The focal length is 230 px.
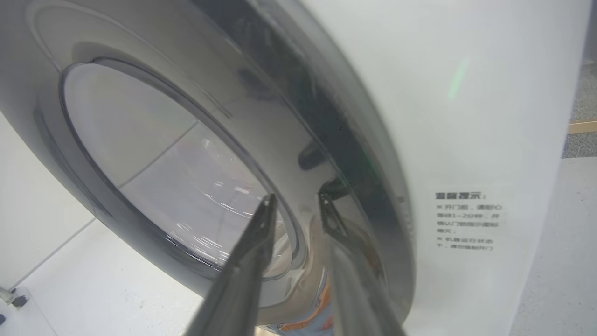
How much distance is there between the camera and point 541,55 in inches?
3.04

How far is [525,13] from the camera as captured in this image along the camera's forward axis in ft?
0.237
